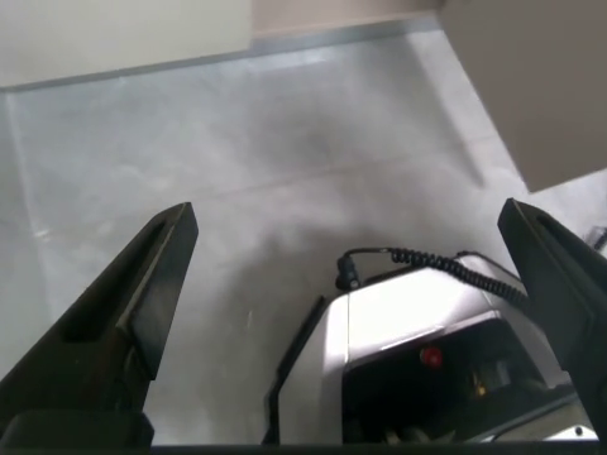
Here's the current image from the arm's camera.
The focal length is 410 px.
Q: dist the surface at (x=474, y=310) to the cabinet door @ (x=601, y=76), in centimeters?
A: 38.9 centimeters.
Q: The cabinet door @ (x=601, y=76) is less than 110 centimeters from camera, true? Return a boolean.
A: True
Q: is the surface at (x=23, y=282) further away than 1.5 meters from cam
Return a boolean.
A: False
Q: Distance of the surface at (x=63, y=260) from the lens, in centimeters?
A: 70.6 centimeters.
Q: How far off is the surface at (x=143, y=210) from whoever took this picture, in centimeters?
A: 73.8 centimeters.
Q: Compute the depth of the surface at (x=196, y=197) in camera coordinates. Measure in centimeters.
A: 75.5 centimeters.
